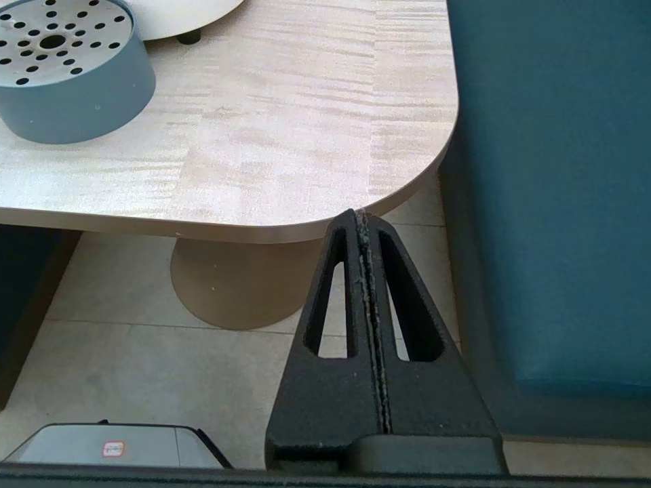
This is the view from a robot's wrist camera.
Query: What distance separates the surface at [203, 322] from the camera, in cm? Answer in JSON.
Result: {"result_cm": 100}
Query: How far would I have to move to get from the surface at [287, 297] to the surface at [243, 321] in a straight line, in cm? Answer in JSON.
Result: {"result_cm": 12}
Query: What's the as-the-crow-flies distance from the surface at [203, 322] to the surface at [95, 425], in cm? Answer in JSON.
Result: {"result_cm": 35}
